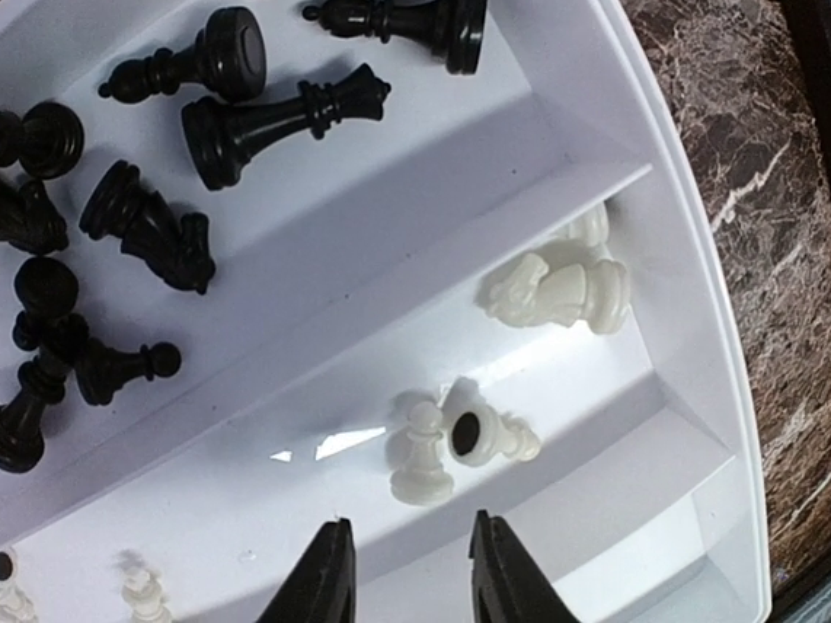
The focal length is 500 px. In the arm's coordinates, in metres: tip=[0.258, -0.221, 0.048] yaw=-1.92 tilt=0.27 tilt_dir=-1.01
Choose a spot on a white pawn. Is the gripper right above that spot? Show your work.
White pawn: at (419, 483)
Spot straight below the gripper: (393, 463)
Gap right in the picture ≈ 0.007 m
Gap up in the picture ≈ -0.005 m
Picture right, in the arm's axes = (cos(yaw), sin(yaw)) = (cos(-1.92), sin(-1.92)) = (-0.342, -0.940)
Picture up, in the arm's axes = (-sin(yaw), cos(yaw)) = (0.940, -0.342)
Move = gap right × picture right + gap up × picture up = 0.007 × (-0.342, -0.940) + (-0.005) × (0.940, -0.342) = (-0.007, -0.005) m
Target = tip + move = (0.258, -0.221) + (-0.007, -0.005) = (0.251, -0.226) m
Distance to move = √((-0.007)² + (-0.005)²) = 0.009 m
Lined up (within 0.02 m)? 0.009 < 0.02, so yes
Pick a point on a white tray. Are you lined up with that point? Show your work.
White tray: at (358, 243)
Spot straight below the gripper: (393, 463)
Gap right in the picture ≈ -0.006 m
Gap up in the picture ≈ 0.057 m
Picture right, in the arm's axes = (cos(yaw), sin(yaw)) = (cos(-1.92), sin(-1.92)) = (-0.342, -0.940)
Picture up, in the arm's axes = (-sin(yaw), cos(yaw)) = (0.940, -0.342)
Move = gap right × picture right + gap up × picture up = -0.006 × (-0.342, -0.940) + 0.057 × (0.940, -0.342) = (0.056, -0.014) m
Target = tip + move = (0.258, -0.221) + (0.056, -0.014) = (0.314, -0.235) m
Distance to move = √(0.056² + (-0.014)²) = 0.058 m
Lined up (within 0.02 m)? 0.058 ≥ 0.02, so no
